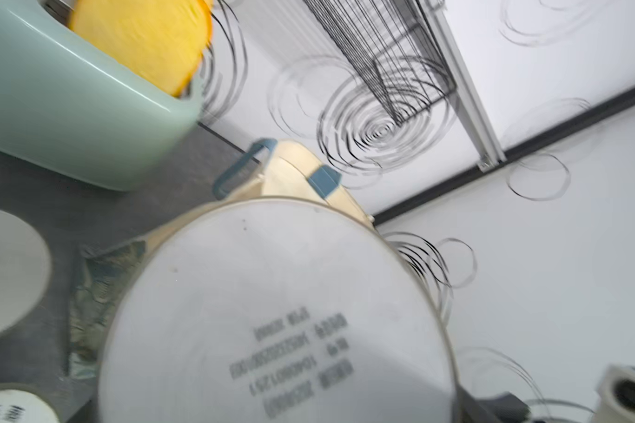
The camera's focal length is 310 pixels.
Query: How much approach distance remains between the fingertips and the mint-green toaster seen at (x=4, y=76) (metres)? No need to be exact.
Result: Roughly 0.21 m ahead of the tips.
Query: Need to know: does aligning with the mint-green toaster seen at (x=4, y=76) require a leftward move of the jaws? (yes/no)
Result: yes
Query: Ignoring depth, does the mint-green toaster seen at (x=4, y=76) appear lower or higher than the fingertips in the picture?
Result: In the picture, the mint-green toaster seen at (x=4, y=76) appears higher than the fingertips.
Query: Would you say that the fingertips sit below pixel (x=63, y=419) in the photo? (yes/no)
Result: No.
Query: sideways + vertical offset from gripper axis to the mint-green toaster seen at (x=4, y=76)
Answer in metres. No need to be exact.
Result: The gripper should go 0.22 m left and 0.06 m up.
